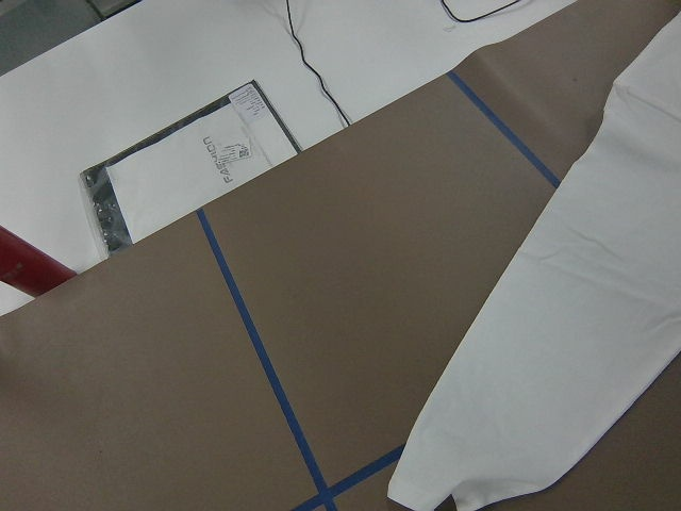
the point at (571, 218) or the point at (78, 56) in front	the point at (571, 218)
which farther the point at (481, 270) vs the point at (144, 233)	the point at (144, 233)
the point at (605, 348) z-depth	49.9 cm
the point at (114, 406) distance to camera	57.3 cm
